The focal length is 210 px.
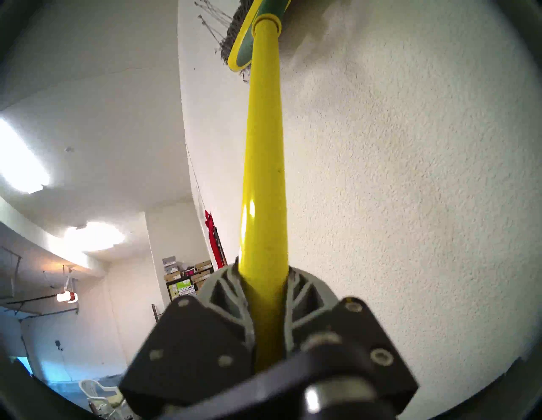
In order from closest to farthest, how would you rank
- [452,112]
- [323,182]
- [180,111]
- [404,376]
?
1. [404,376]
2. [452,112]
3. [323,182]
4. [180,111]

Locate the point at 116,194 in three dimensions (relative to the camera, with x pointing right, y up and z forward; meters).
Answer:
(-2.316, 0.172, 2.912)

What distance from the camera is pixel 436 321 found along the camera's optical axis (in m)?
0.193

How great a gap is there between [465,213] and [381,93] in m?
0.145

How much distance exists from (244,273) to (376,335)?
0.062 metres

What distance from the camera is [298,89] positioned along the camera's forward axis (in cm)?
32.6

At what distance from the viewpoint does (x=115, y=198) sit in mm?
2985

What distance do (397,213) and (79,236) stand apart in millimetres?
4889

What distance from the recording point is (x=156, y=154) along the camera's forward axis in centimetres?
258.1

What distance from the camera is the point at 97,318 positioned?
4.325m

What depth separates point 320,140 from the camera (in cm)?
30.9

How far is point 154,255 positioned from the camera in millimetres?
3274

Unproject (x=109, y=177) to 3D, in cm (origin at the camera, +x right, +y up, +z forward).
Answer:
(-213.6, 38.4, 254.6)

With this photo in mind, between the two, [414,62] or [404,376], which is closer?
[404,376]

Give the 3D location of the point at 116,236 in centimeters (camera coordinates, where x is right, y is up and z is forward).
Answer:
(-316.2, -64.6, 397.8)

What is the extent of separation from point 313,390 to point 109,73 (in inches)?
90.74

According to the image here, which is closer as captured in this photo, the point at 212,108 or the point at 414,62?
the point at 414,62

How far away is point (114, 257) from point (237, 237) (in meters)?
5.387

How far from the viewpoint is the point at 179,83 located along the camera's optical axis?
187.8cm

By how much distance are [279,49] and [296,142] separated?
0.551 ft

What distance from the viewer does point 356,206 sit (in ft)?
0.906

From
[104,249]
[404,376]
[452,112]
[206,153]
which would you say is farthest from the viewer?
[104,249]

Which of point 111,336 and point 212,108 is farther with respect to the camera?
point 111,336
